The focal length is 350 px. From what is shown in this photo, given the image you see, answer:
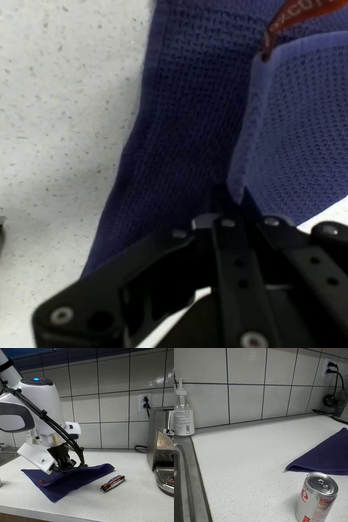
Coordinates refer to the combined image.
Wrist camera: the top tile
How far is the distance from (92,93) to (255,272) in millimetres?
131

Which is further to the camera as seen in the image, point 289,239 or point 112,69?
point 112,69

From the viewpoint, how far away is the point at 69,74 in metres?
0.176

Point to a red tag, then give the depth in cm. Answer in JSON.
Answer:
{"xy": [298, 14], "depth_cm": 17.1}

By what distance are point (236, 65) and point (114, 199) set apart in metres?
0.111

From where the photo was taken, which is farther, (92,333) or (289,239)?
(289,239)

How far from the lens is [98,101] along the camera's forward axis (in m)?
0.189

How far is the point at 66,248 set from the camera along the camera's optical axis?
0.258m

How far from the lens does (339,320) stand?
2.95 inches

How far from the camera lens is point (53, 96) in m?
0.181

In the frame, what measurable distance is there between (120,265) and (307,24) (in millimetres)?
156

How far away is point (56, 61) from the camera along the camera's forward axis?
17.0 centimetres

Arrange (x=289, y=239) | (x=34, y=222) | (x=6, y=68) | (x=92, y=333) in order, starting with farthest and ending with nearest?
(x=34, y=222)
(x=6, y=68)
(x=289, y=239)
(x=92, y=333)

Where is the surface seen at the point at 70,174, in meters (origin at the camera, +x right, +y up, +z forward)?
(-0.063, 0.000, 0.216)

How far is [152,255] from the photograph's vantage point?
10.9 cm

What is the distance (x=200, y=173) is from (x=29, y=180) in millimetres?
105

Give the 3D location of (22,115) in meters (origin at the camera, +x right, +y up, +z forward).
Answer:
(-0.079, 0.030, 0.183)

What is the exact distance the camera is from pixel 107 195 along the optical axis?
234 mm
